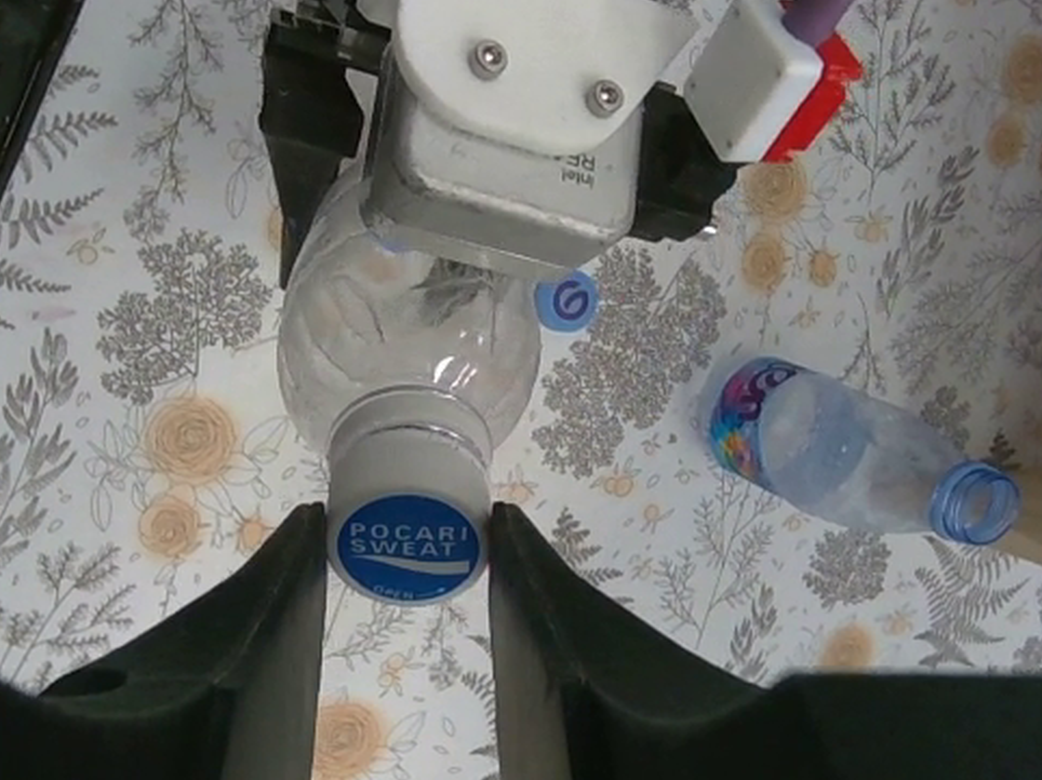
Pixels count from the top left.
- Which way along the image's horizontal axis does the labelled bottle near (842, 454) need to go to meet the blue label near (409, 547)? Reply with left or right.
= left
- To bring the blue label to the small round blue plastic cap near (976, 502), is the motion to the right or to the left in the image?
= right
- depth check: moving the small round blue plastic cap near (976, 502) to the blue label, does it go closer to the camera or farther from it?
= closer
- The labelled bottle doesn't move, so does the blue label have to travel farther from the camera or closer to the camera to get to it?
= farther
- Does the small round blue plastic cap near (976, 502) measure less than 6 centimeters in width? Return a boolean.
= true
